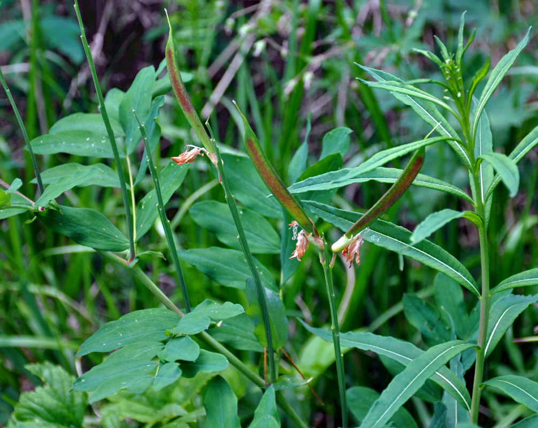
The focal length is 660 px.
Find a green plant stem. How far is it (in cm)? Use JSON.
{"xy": [250, 265], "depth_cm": 24.2}
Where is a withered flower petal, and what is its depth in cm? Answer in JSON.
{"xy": [353, 250], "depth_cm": 23.2}
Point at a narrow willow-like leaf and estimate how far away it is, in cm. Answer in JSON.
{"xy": [373, 176], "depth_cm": 24.1}
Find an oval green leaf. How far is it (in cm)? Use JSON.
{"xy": [131, 330], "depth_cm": 24.5}
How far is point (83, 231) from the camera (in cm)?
25.9
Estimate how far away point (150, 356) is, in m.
0.237
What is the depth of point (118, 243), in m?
0.264
